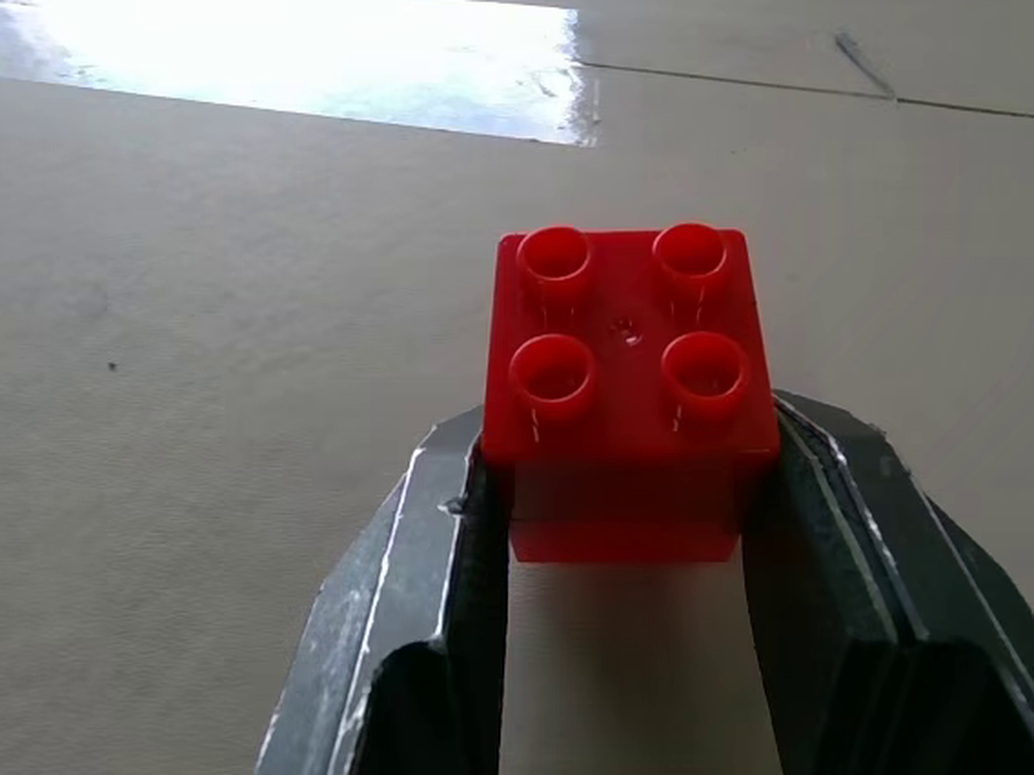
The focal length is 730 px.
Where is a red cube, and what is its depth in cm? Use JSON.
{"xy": [627, 384], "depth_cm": 7.9}
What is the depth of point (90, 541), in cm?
10.4
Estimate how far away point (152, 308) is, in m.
0.13
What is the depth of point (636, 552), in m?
0.10
